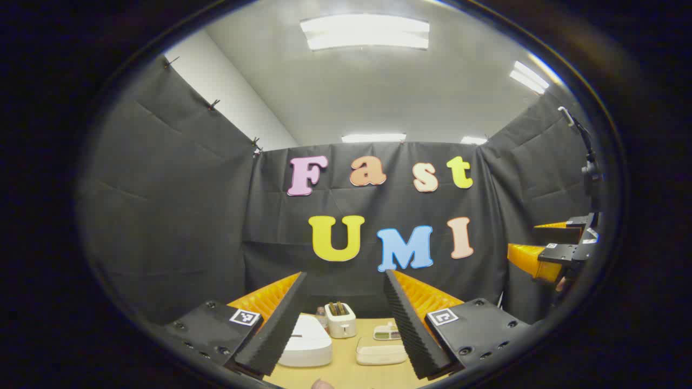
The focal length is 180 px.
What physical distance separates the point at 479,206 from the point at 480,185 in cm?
19.7

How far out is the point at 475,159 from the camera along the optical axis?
3.683ft

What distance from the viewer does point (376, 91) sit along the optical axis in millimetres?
2059

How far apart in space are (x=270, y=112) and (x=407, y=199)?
2743mm

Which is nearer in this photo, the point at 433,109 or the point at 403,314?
the point at 403,314

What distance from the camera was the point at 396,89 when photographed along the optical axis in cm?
197.6

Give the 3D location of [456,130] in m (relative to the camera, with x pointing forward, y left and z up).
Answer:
(2.602, -2.103, 1.487)

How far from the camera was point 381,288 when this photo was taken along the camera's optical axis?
970mm

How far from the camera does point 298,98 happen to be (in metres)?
2.23

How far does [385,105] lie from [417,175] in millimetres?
1917

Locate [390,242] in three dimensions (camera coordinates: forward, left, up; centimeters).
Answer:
(105.9, -28.0, -32.5)

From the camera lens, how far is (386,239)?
106.9 cm

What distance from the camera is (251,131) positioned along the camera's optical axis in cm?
197.2

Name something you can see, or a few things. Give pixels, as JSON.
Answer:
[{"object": "wooden table", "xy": [346, 373]}]

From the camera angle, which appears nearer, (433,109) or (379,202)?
(379,202)

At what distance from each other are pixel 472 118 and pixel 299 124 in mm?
3209

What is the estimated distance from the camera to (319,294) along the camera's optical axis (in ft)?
3.23

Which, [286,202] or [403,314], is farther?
[286,202]
